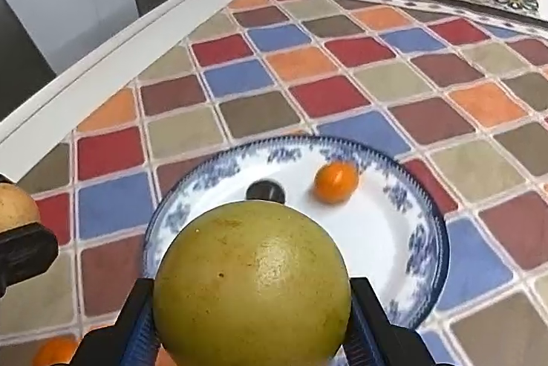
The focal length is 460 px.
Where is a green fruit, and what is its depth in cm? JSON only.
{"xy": [250, 286], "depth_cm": 8.9}
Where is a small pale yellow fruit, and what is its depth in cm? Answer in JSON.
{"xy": [3, 205], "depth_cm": 13.6}
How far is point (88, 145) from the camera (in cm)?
44.7
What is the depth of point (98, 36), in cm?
120.1
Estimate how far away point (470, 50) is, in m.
0.51
